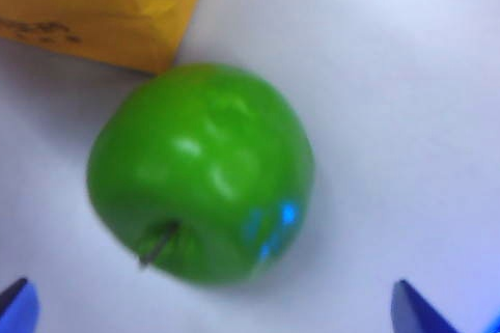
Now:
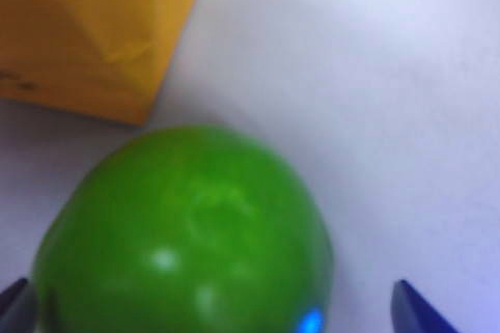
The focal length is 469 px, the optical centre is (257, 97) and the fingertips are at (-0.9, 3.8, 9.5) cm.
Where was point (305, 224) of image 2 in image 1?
[292, 133]
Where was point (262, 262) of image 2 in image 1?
[258, 149]
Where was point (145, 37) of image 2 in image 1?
out of view
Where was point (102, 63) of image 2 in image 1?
[136, 16]
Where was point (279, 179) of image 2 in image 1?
[273, 98]
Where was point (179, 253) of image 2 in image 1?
[198, 140]
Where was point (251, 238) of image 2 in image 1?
[250, 132]
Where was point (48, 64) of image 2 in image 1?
[95, 17]
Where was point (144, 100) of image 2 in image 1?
[168, 50]
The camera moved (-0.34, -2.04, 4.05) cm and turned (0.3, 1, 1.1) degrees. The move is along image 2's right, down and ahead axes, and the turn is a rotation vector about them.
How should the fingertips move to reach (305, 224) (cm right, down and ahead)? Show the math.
In image 1: (292, 133)
Lens distortion: small
With the camera's turn undone = (292, 133) rotated by (-0.3, -1, -1.1) degrees = (284, 135)
Disparity in y = 135 - 224 = -89 px
Pixels from centre = 135 - 97 = 38 px
Depth = (focal length * move down - pixels from centre * move ahead) / disparity = (469 * (-2.04) - 38 * 4.05) / (-89) = (-956.76 - 153.9) / (-89) = -1110.66 / (-89) = 12.5 cm
Right of the camera = (x - centre x) * depth / focal length = (305 - 257) * 12.5 / 469 = 1.3 cm
Down from the camera = (y - centre y) * depth / focal length = (224 - 97) * 12.5 / 469 = 3.4 cm
From the fingertips = (right, down, depth) - fingertips = (1.3, 3.4, 12.5) - (-0.9, 3.8, 9.5) = (2.2, -0.4, 3.0) cm
Between the fingers? no
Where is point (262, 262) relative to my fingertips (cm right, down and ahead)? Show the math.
In image 1: (258, 149)
Lens distortion: small
With the camera's turn undone = (258, 149) rotated by (-0.3, -1, -1.1) degrees = (251, 152)
Disparity in y = 152 - 262 = -110 px
Pixels from centre = 152 - 97 = 55 px
Depth = (focal length * move down - pixels from centre * move ahead) / disparity = (469 * (-2.04) - 55 * 4.05) / (-110) = (-956.76 - 222.75) / (-110) = -1179.51 / (-110) = 10.7 cm
Right of the camera = (x - centre x) * depth / focal length = (262 - 257) * 10.7 / 469 = 0.1 cm
Down from the camera = (y - centre y) * depth / focal length = (262 - 97) * 10.7 / 469 = 3.8 cm
From the fingertips = (right, down, depth) - fingertips = (0.1, 3.8, 10.7) - (-0.9, 3.8, 9.5) = (1.0, 0.0, 1.2) cm
Between the fingers? maybe
